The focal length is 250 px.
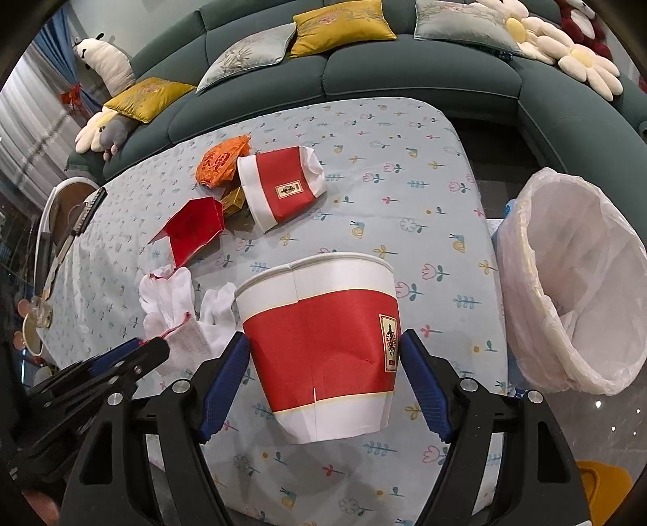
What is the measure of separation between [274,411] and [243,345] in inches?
1.44

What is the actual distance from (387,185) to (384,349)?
0.20m

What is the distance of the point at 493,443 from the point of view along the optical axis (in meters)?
0.13

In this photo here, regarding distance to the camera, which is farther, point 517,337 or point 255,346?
point 517,337

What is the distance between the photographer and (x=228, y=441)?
0.18 metres

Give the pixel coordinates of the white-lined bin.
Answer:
(574,283)

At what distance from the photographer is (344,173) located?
11.14 inches

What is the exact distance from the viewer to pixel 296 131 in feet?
1.17

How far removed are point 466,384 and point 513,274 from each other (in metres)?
0.16

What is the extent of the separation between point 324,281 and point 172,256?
275 millimetres

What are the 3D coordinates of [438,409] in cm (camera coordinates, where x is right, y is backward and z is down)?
(3.8, -6.9, 4.6)

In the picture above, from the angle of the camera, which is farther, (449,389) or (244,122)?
(244,122)

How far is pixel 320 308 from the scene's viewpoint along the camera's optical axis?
0.12m

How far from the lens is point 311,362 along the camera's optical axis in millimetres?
108

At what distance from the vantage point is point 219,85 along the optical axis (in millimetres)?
773

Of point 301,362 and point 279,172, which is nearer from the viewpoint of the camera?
point 301,362

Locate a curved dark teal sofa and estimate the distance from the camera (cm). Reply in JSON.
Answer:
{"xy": [425, 77], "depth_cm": 56.4}

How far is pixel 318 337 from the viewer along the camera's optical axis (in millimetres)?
111

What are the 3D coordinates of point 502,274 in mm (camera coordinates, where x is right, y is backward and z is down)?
(171, -198, 2)

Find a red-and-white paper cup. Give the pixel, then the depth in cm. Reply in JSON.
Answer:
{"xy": [323, 344], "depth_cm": 11.0}
